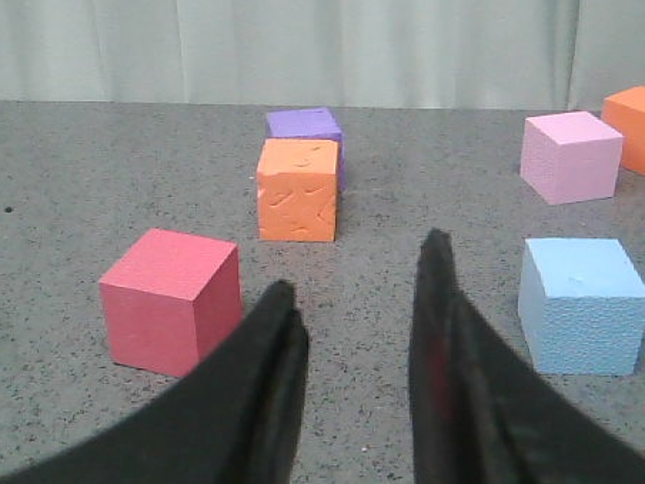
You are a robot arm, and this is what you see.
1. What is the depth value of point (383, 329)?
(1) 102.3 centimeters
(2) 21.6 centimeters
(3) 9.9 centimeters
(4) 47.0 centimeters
4
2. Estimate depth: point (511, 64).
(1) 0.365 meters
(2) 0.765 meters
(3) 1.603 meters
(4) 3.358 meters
2
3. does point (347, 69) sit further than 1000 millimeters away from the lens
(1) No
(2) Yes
1
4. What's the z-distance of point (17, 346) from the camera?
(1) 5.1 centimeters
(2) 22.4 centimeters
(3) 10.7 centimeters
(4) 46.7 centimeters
4
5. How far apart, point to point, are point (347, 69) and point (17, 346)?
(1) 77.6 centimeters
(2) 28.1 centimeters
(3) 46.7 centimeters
3
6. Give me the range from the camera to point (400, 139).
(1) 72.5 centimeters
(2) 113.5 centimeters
1
